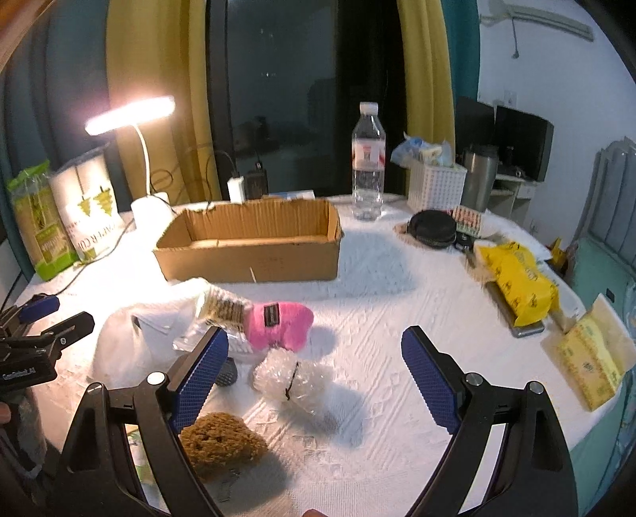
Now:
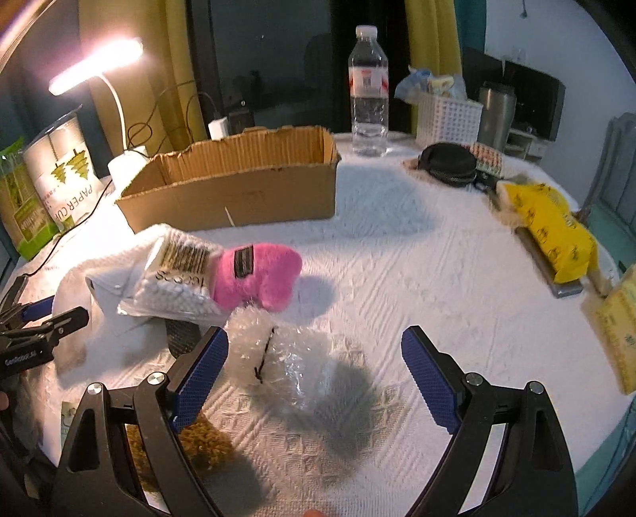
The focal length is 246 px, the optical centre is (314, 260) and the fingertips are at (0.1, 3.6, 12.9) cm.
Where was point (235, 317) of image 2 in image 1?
[271, 355]
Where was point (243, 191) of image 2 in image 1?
[265, 257]
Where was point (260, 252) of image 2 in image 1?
[284, 309]
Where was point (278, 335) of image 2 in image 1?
[301, 367]
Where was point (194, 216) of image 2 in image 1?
[222, 271]
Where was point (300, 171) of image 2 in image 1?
[313, 246]
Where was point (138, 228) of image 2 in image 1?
[170, 275]
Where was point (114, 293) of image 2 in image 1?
[162, 332]
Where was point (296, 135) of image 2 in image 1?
[306, 205]
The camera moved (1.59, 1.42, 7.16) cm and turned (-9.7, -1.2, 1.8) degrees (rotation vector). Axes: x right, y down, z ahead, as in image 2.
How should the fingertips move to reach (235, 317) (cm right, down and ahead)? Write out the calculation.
Same point in image 1: (271, 355)
Lens distortion: small
With the camera's turn undone = (271, 355) rotated by (9.7, 1.2, -1.8) degrees = (280, 311)
Shift in x = 280 - 235 = 45 px
Pixels from centre = 280 - 314 = -34 px
Depth = (focal length × move right - pixels from centre × move ahead) / shift = (246 × 1.59 - (-34) × 7.16) / 45 = (391.14 - (-243.44)) / 45 = 634.58 / 45 = 14.1 cm
Right of the camera ≈ -4.8 cm
Down from the camera ≈ 3.5 cm
From the fingertips = (right, down, depth) - fingertips = (-4.8, 3.5, 14.1) - (0.1, 3.6, 12.9) = (-4.9, -0.1, 1.2) cm
Between the fingers? maybe
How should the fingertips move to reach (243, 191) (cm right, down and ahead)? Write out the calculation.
Same point in image 1: (265, 257)
Lens distortion: too large to triangulate
Depth ≈ 22.4 cm
Right of the camera ≈ -6.9 cm
Down from the camera ≈ -6.6 cm
From the fingertips = (right, down, depth) - fingertips = (-6.9, -6.6, 22.4) - (0.1, 3.6, 12.9) = (-7.0, -10.2, 9.5) cm
Between the fingers? no
